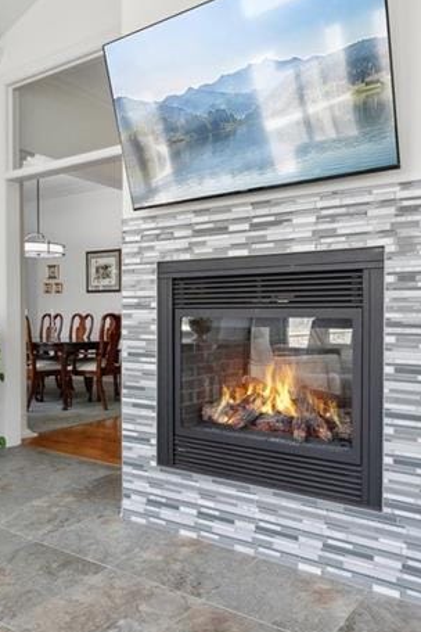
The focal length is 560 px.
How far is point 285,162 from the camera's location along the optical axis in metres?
2.05

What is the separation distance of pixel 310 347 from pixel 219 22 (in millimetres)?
1229

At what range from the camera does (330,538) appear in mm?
1936

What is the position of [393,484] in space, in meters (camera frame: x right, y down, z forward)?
(0.62, 0.57, 1.81)

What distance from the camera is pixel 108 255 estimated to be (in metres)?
8.15

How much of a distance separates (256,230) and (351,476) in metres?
0.99

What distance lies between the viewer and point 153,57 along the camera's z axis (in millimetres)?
2302

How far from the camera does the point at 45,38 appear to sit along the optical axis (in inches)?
156

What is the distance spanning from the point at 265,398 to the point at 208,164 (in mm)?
990

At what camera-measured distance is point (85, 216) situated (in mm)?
8507

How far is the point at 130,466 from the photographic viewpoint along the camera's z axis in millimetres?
2561

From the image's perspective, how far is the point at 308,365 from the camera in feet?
7.37

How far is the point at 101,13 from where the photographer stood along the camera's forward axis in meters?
3.68

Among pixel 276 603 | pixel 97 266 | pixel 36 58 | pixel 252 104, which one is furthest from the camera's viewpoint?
pixel 97 266

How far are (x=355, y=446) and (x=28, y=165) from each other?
3.22 m

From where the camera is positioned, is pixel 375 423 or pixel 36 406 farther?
pixel 36 406

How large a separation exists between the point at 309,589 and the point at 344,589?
0.12 metres

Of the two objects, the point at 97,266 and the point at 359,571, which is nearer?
the point at 359,571

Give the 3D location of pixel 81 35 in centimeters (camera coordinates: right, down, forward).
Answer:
(-82, -178, 377)

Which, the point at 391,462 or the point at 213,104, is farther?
the point at 213,104

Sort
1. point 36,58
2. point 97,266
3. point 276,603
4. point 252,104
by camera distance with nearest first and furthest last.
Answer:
point 276,603 → point 252,104 → point 36,58 → point 97,266

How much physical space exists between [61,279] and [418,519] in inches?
299

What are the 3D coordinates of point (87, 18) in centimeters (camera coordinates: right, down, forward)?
(-77, -186, 375)
